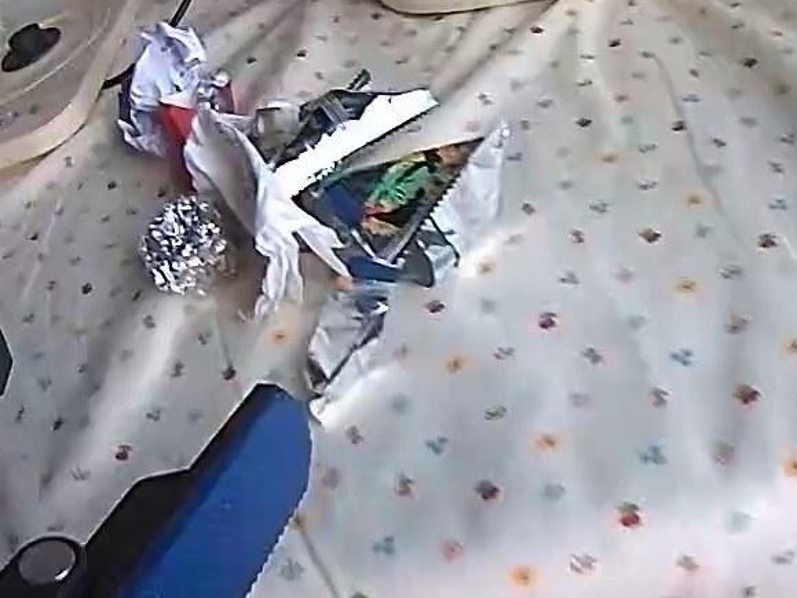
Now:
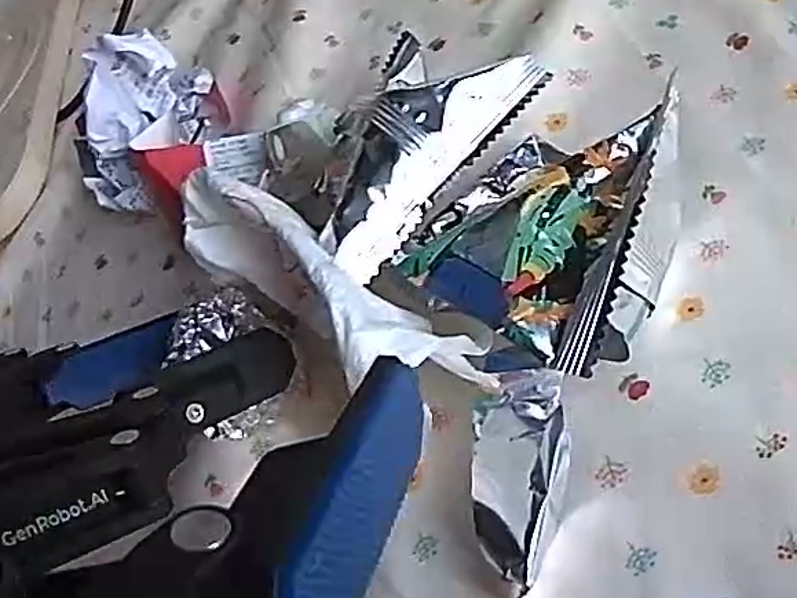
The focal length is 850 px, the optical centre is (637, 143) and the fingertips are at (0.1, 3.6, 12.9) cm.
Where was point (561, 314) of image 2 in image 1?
[392, 232]
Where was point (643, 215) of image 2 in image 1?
[458, 184]
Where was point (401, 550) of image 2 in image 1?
[258, 376]
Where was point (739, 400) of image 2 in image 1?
[495, 324]
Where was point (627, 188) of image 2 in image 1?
[455, 170]
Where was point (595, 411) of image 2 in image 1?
[405, 316]
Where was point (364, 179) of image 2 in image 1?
[304, 137]
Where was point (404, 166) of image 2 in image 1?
[331, 135]
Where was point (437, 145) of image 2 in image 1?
[354, 127]
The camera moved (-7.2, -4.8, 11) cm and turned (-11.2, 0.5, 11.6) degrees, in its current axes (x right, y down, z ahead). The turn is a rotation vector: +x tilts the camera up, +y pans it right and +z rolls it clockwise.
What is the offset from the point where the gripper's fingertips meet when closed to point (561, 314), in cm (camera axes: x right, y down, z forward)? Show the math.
Same point in image 1: (392, 232)
Lens distortion: small
With the camera's turn undone = (392, 232) rotated by (11.2, -0.5, -11.6) degrees = (392, 115)
Disparity in y = 115 - 314 = -199 px
Pixels from centre = 115 - 143 = -28 px
Depth = (focal length · move down - pixels from centre · move ahead) / disparity = (850 · (-4.8) - (-28) · 11) / (-199) = (-4080 - (-308)) / (-199) = -3772 / (-199) = 19.0 cm
Right of the camera = (x - centre x) · depth / focal length = (561 - 637) · 19.0 / 850 = -1.7 cm
Down from the camera = (y - centre y) · depth / focal length = (314 - 143) · 19.0 / 850 = 3.8 cm
From the fingertips = (right, down, depth) - fingertips = (-1.7, 3.8, 19.0) - (0.1, 3.6, 12.9) = (-1.8, 0.2, 6.1) cm
Is that point where the fingertips would close? no
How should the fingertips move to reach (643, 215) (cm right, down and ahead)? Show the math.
Same point in image 1: (458, 184)
Lens distortion: small
With the camera's turn undone = (458, 184) rotated by (11.2, -0.5, -11.6) degrees = (444, 54)
Disparity in x = 444 - 643 = -199 px
Pixels from centre = 444 - 637 = -193 px
Depth = (focal length · move right - pixels from centre · move ahead) / disparity = (850 · (-7.2) - (-193) · 11) / (-199) = (-6120 - (-2123)) / (-199) = -3997 / (-199) = 20.1 cm
Right of the camera = (x - centre x) · depth / focal length = (643 - 637) · 20.1 / 850 = 0.1 cm
Down from the camera = (y - centre y) · depth / focal length = (215 - 143) · 20.1 / 850 = 1.7 cm
From the fingertips = (right, down, depth) - fingertips = (0.1, 1.7, 20.1) - (0.1, 3.6, 12.9) = (0.0, -1.9, 7.2) cm
Is that point where the fingertips would close? no
